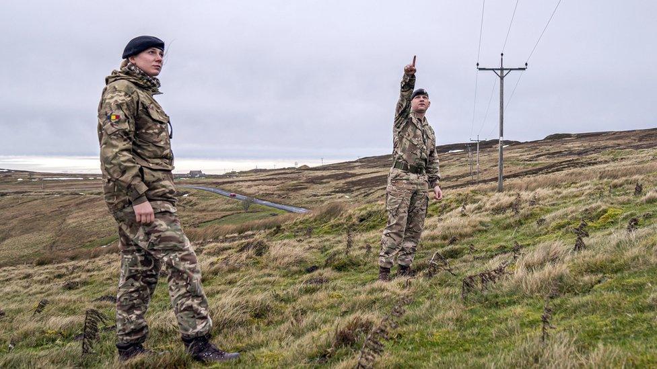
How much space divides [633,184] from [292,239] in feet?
35.4

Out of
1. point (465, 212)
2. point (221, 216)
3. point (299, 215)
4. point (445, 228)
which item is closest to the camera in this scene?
point (445, 228)

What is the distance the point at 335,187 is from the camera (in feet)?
209

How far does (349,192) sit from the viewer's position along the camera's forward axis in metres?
55.5

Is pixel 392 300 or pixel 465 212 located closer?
pixel 392 300

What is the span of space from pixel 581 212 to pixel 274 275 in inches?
252

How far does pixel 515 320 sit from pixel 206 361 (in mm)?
2459

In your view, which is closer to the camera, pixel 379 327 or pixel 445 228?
pixel 379 327

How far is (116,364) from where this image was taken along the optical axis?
295 cm

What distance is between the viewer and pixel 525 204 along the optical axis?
1068 centimetres

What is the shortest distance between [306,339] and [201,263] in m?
6.30

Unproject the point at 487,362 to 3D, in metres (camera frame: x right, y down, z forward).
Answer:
(0.96, 1.08, 2.29)

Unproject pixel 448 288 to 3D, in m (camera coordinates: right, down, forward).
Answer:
(1.40, 1.21, 4.40)

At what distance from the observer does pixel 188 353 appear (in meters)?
3.02

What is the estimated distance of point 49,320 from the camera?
4973 millimetres

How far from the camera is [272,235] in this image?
17.0 metres

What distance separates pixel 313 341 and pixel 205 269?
5.57m

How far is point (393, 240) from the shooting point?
556 centimetres

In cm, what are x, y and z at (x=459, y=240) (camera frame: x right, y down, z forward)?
(281, 120, 814)

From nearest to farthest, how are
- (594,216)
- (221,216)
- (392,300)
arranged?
(392,300)
(594,216)
(221,216)

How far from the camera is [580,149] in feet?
201

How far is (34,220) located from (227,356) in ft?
222

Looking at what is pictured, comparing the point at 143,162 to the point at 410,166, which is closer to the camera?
the point at 143,162
